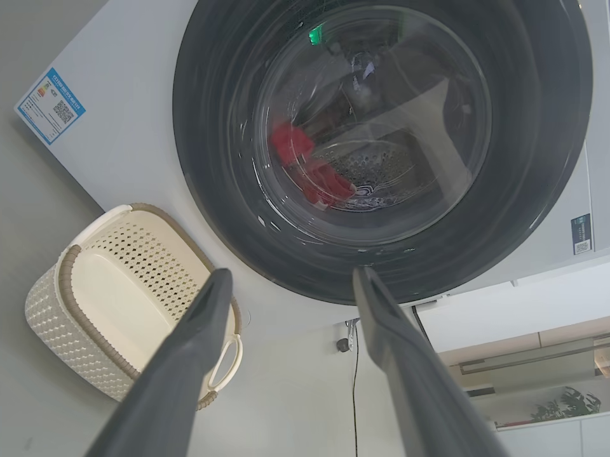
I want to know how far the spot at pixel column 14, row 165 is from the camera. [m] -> ~0.409 meters
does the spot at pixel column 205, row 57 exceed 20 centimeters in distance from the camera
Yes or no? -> Yes
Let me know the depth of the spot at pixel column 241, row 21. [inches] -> ~11.8 inches
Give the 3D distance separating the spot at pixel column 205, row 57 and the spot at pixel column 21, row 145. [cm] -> ~34.4 centimeters
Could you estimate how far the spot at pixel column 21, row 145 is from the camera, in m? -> ~0.424 meters
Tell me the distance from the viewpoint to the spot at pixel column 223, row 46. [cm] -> ~31.0 centimeters
